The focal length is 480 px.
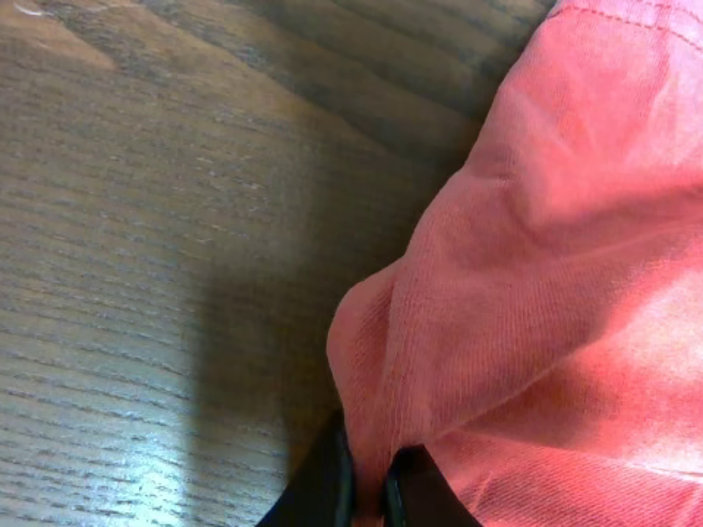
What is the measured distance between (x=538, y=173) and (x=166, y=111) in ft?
0.359

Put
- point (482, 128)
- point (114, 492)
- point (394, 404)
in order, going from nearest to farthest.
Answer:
point (394, 404)
point (114, 492)
point (482, 128)

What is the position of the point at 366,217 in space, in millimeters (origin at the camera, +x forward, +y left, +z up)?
(139, -5, 13)

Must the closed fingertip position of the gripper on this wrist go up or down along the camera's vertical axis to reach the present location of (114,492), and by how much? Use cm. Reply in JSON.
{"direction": "down", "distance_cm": 2.5}

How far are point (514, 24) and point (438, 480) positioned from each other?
14.4cm

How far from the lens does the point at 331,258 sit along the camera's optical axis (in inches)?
5.37

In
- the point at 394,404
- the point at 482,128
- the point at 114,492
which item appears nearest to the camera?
the point at 394,404

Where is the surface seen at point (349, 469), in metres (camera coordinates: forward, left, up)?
(0.074, 0.000, -0.032)

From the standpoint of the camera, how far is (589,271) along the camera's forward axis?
0.452 feet

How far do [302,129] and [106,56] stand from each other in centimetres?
5.7

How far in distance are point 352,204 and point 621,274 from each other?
8.2 cm

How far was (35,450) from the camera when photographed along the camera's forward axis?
0.121 metres

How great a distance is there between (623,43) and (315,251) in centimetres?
12.2

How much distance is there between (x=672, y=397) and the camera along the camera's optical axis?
0.142m

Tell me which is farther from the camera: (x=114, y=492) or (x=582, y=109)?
(x=582, y=109)

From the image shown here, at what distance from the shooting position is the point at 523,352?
0.128 m

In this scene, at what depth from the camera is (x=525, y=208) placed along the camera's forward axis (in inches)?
5.53

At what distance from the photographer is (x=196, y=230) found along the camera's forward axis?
132 mm

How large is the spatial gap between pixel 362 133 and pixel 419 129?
0.018 metres

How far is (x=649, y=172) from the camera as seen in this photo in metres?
0.152

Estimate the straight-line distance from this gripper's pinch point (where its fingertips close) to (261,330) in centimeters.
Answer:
4.8

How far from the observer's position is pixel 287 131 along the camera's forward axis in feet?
0.452

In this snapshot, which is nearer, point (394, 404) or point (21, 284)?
point (394, 404)

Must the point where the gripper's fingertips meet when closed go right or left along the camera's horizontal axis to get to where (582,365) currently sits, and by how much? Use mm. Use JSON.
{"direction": "right", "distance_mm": 64}

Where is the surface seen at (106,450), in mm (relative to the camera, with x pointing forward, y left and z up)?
(123, 63, -48)

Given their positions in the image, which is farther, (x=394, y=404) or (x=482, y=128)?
(x=482, y=128)

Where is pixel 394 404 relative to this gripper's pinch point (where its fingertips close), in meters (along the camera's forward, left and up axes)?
(0.006, -0.007, 0.004)
